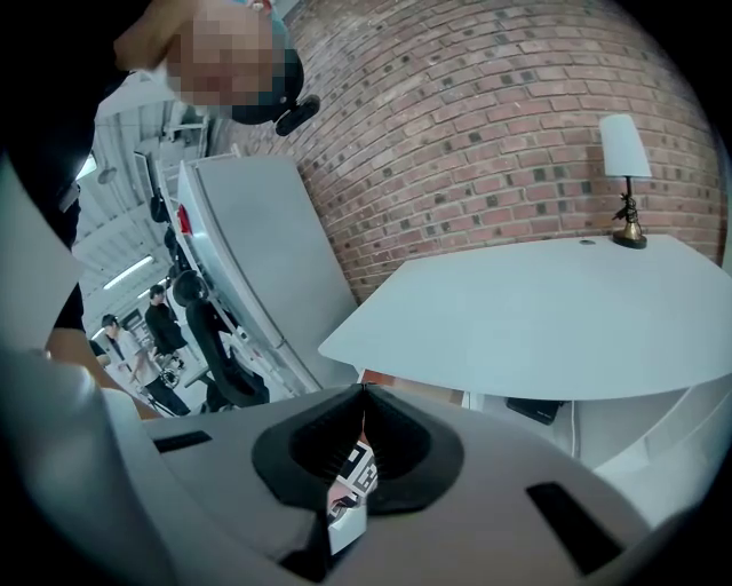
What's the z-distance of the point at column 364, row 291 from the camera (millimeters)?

about 1104 mm

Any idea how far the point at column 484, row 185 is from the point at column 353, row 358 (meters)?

about 0.752 m

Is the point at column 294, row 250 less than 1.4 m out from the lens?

yep

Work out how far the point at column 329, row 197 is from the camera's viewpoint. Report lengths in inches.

about 35.4 in

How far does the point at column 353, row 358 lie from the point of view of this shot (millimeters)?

about 440 mm

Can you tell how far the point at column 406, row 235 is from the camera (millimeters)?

about 789 mm

